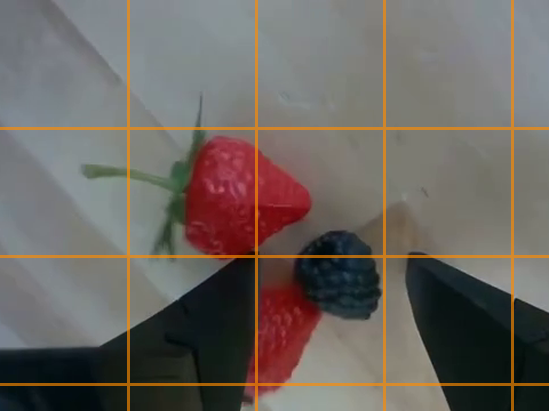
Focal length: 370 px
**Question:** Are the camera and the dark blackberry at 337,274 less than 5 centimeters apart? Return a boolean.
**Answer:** False

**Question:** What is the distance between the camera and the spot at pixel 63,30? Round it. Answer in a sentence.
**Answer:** Looking through the camera, the spot at pixel 63,30 is about 12 centimeters away.

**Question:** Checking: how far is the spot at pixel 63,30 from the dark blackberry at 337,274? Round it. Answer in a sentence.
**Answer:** The direct distance between the spot at pixel 63,30 and the dark blackberry at 337,274 works out to 11 centimeters.

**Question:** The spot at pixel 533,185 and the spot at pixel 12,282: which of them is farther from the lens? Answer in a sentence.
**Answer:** Out of the spot at pixel 533,185 and the spot at pixel 12,282, the one further from the camera is the spot at pixel 12,282.

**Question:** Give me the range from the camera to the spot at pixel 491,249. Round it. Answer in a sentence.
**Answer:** The camera is separated from the spot at pixel 491,249 by 10 centimeters.

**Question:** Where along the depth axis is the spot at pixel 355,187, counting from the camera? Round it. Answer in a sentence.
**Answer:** As far as I can tell, the spot at pixel 355,187 is 11 centimeters from the camera.

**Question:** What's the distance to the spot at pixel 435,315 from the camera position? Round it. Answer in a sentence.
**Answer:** The range from the camera to the spot at pixel 435,315 is 9 centimeters.

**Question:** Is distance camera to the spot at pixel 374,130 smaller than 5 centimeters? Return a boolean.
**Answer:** False

